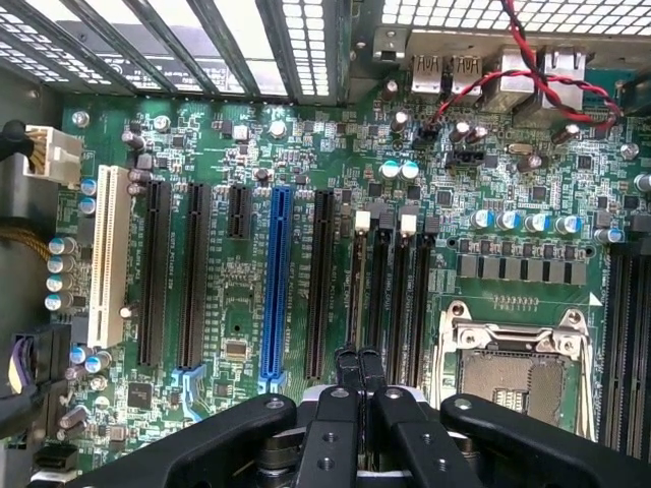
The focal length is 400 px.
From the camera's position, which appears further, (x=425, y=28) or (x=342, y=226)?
(x=342, y=226)

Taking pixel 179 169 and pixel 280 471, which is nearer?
pixel 280 471

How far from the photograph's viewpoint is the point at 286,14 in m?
0.119

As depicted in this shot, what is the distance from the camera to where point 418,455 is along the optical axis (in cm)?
7.8

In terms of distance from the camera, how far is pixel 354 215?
0.195 meters

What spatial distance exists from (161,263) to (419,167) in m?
0.134

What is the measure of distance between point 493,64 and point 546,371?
14.5cm

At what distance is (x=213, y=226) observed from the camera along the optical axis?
0.198 m

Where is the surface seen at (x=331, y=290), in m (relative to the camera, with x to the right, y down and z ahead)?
(0.003, 0.020, 0.195)

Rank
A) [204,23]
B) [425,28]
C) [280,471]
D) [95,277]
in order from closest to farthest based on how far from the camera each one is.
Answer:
[280,471], [204,23], [425,28], [95,277]

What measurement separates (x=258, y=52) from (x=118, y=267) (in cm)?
11.8

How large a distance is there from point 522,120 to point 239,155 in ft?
0.443

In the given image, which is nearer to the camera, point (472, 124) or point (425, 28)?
point (425, 28)

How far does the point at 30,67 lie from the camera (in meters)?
0.172

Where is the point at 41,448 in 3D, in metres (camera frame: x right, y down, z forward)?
(-0.141, 0.100, 0.197)

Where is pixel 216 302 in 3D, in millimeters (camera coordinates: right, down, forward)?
(-54, 27, 198)

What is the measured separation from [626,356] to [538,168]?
100 millimetres

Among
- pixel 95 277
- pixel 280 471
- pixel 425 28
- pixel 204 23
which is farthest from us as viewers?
pixel 95 277

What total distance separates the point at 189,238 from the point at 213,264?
0.018m

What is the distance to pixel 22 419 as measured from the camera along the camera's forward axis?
0.144m

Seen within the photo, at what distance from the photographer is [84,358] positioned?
0.631 ft

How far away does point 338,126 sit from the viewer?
0.642 ft

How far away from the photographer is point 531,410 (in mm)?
191
